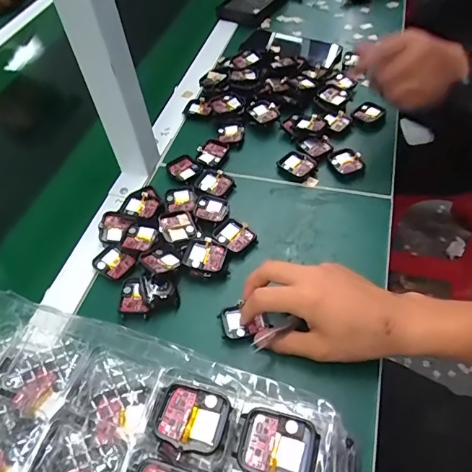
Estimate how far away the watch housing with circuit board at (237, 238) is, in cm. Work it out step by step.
Endpoints: (221, 223), (248, 247)
Real size ≈ 4.0 cm
Size in pixels = √((248 − 221)² + (247 − 223)²) = 36 px
Focal length ≈ 410 px
Depth = focal length × real size ÷ size in pixels = 410 × 4.0 ÷ 36 = 45.6 cm
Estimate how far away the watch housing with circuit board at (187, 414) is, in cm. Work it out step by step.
Endpoints: (159, 411), (224, 430)
Real size ≈ 4.2 cm
Size in pixels = √((224 − 159)² + (430 − 411)²) = 68 px
Depth = focal length × real size ÷ size in pixels = 410 × 4.2 ÷ 68 = 25.3 cm
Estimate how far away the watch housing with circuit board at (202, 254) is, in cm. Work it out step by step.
Endpoints: (186, 249), (226, 259)
Real size ≈ 4.3 cm
Size in pixels = √((226 − 186)² + (259 − 249)²) = 41 px
Depth = focal length × real size ÷ size in pixels = 410 × 4.3 ÷ 41 = 43.0 cm
